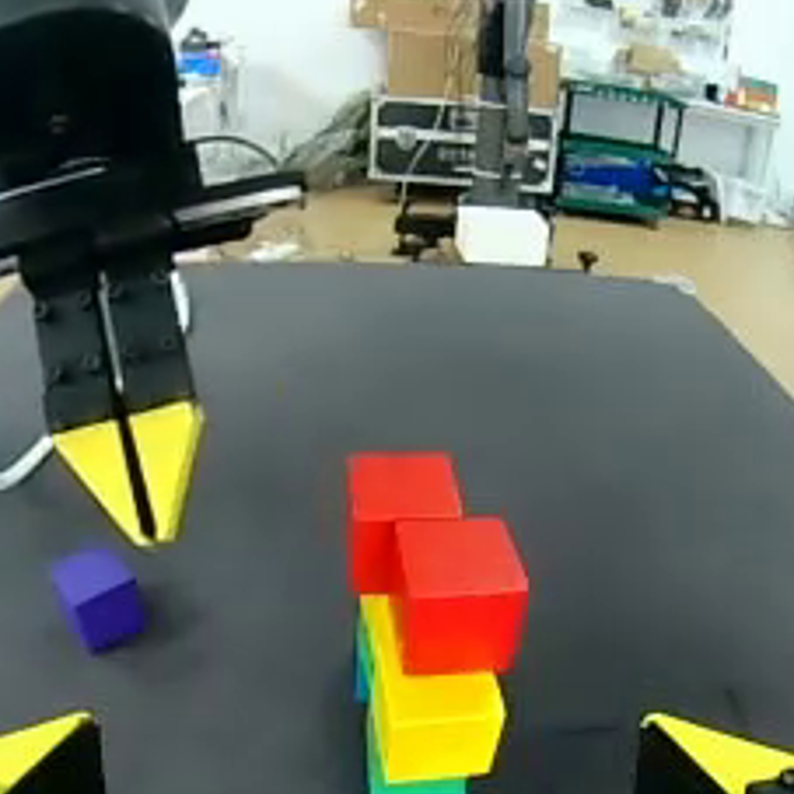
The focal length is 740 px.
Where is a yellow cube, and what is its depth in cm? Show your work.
Location: (438, 722)
Opposite edges: (373, 692), (495, 676)
Size in pixels = sqrt((495 - 373)**2 + (692 - 676)**2) = 123 px
Physical size ~ 3.2 cm
Depth = focal length * physical size / size in pixels = 740 * 3.2 / 123 = 19.3 cm
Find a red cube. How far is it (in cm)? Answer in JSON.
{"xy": [463, 589], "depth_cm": 17.9}
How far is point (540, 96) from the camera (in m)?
3.375
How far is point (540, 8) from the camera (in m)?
3.125
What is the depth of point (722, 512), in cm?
40.6
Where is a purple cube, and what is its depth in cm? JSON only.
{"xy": [99, 596], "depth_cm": 28.7}
